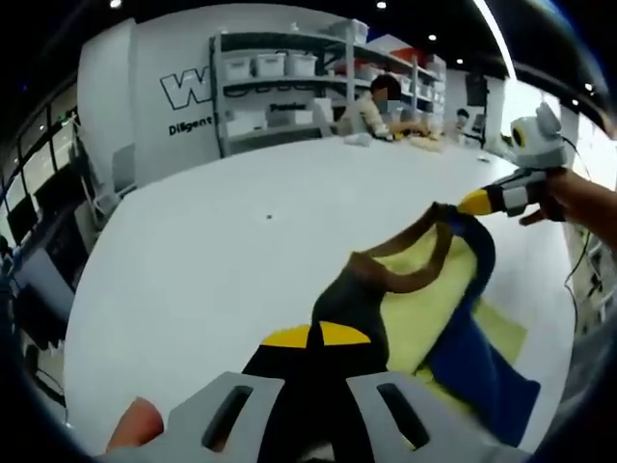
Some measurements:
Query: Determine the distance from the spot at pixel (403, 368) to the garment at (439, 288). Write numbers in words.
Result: eight centimetres
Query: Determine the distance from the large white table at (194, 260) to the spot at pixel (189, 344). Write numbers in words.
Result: fourteen centimetres
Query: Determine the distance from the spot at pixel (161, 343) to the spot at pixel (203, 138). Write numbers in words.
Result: two hundred forty-two centimetres
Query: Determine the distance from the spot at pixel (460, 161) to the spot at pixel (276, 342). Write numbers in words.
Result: one hundred seven centimetres
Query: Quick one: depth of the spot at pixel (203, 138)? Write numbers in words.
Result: one hundred ninety-six centimetres
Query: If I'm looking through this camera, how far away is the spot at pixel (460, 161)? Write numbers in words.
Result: seventy-six centimetres
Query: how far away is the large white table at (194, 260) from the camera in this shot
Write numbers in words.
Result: twenty-eight centimetres
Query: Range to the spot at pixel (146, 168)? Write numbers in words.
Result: one hundred sixty-eight centimetres
